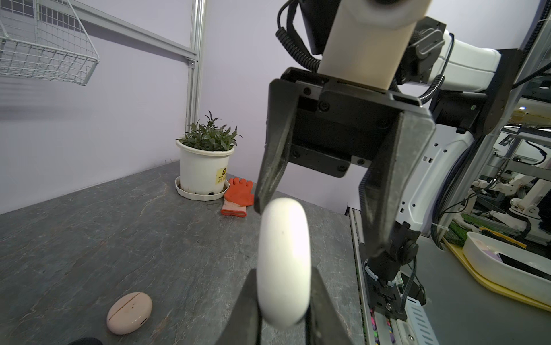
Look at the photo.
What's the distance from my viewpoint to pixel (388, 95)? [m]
0.128 metres from the camera.

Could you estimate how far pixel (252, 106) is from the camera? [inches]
About 30.5 inches from the camera.

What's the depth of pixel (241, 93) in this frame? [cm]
About 77.2 centimetres from the camera.

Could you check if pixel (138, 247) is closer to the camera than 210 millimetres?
No

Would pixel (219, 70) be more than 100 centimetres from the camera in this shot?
No

